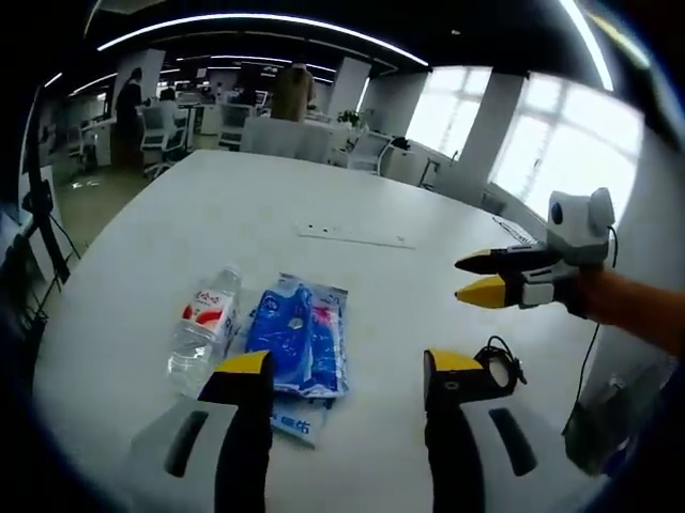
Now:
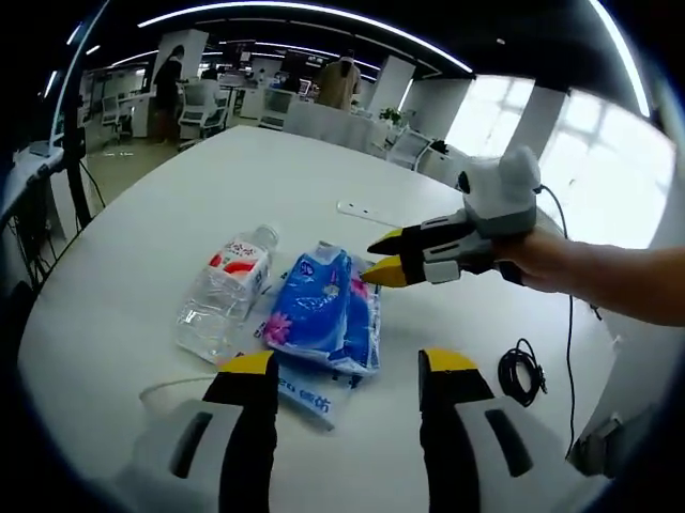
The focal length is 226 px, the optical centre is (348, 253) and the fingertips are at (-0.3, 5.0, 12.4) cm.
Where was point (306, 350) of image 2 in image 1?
[278, 384]
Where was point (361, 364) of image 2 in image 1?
[331, 389]
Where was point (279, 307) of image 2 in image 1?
[251, 345]
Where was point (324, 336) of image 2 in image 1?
[293, 368]
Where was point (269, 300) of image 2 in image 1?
[241, 340]
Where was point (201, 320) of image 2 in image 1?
[187, 369]
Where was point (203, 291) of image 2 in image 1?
[182, 343]
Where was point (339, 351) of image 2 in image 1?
[308, 381]
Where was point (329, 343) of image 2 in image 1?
[298, 375]
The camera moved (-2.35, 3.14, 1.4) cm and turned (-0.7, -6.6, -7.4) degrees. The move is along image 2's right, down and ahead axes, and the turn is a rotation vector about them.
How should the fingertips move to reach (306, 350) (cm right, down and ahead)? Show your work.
In image 1: (278, 384)
Lens distortion: too large to triangulate
Depth by eye ≈ 16.9 cm
Right of the camera ≈ -3.4 cm
Down from the camera ≈ 7.8 cm
Offset = (right, down, depth) − fingertips = (-3.4, 7.8, 16.9) − (-0.3, 5.0, 12.4) = (-3.1, 2.8, 4.5) cm
Between the fingers? no
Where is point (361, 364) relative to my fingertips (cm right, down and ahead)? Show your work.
In image 1: (331, 389)
Lens distortion: too large to triangulate
Depth by eye ≈ 18.9 cm
Right of the camera ≈ 1.1 cm
Down from the camera ≈ 10.2 cm
Offset = (right, down, depth) − fingertips = (1.1, 10.2, 18.9) − (-0.3, 5.0, 12.4) = (1.4, 5.2, 6.5) cm
Between the fingers? no
